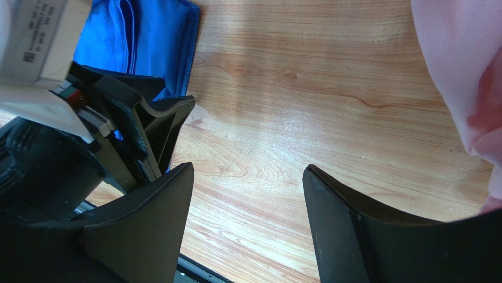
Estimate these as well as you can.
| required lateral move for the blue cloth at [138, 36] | Left. |
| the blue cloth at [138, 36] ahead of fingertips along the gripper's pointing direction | 156 mm. |
